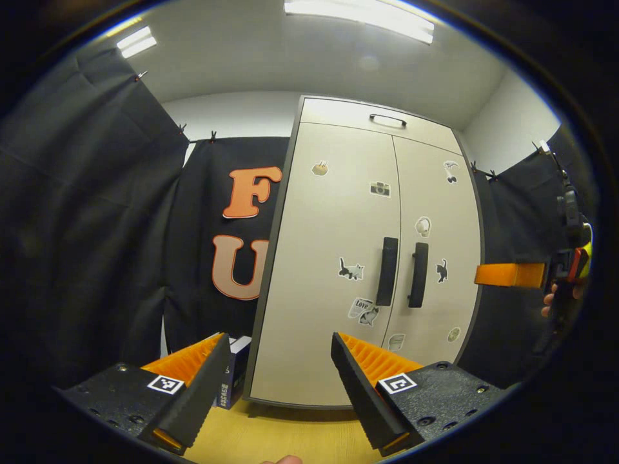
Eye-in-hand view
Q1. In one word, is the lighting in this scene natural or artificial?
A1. Artificial

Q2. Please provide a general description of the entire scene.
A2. A wide-angle view shows a tall, light-coloured cabinet with two doors, dark handles and several stickers, standing on a yellowish surface. Black fabric hangs on either side, with large orange letters displayed to the left of the cabinet. Black and orange gripper fingers bearing square markers appear at the bottom, and bright ceiling lights are visible above.

Q3. What is the Euclidean distance between the handle at pixel (389, 117) and the beige double-door shoe cabinet at pixel (336, 258)? A rough figure will do.
A3. 506 millimetres

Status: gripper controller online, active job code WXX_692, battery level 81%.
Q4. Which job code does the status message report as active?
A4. The active job code is WXX_692.

Q5. Can you tell how far the small box at pixel (232, 374) is from the camera? A rough figure will do.
A5. 389 millimetres

Q6. What is the distance between the camera and point (270, 79)? A rough figure will do.
A6. 1752 millimetres

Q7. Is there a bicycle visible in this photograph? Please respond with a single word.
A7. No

